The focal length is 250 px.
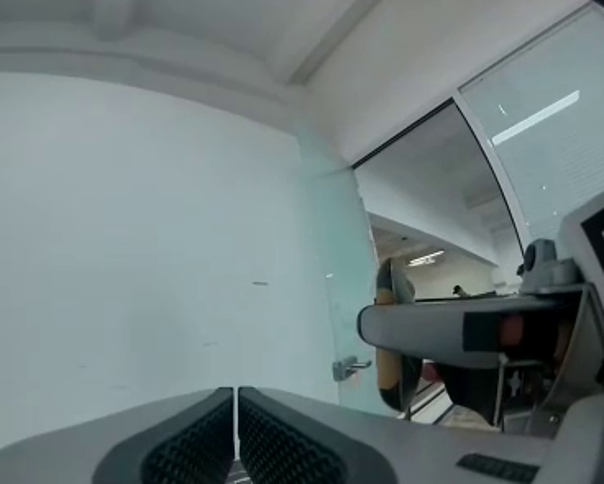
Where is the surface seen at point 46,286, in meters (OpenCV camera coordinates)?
(-0.878, 0.135, 0.564)

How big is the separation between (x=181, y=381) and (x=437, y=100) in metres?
2.223

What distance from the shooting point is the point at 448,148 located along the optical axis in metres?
4.007

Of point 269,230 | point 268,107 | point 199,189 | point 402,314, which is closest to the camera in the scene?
point 402,314

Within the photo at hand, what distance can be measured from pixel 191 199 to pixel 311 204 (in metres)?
0.781

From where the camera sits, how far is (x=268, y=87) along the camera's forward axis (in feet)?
6.777

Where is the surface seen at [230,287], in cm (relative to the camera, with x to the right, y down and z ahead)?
(-31.5, 20.5, 105.9)

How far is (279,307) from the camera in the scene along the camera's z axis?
3.945ft

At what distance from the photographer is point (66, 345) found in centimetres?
55.2

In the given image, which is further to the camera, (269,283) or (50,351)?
(269,283)

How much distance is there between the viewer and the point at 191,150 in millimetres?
1159

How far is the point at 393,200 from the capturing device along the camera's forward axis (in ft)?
9.577

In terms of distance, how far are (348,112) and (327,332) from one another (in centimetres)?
183.9

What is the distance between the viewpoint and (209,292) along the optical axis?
98.5 centimetres

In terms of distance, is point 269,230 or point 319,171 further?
point 319,171

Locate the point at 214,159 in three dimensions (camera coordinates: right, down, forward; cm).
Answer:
(-44.6, -44.6, 123.3)

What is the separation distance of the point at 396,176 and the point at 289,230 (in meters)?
2.397

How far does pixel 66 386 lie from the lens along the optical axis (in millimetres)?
503

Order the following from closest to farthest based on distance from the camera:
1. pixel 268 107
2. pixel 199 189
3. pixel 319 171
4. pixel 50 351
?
pixel 50 351
pixel 199 189
pixel 319 171
pixel 268 107

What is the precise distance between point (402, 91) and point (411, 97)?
9.6 centimetres

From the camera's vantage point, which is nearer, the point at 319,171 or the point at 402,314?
the point at 402,314

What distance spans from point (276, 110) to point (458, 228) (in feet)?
13.841

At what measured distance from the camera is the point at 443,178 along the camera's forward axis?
4.780 meters
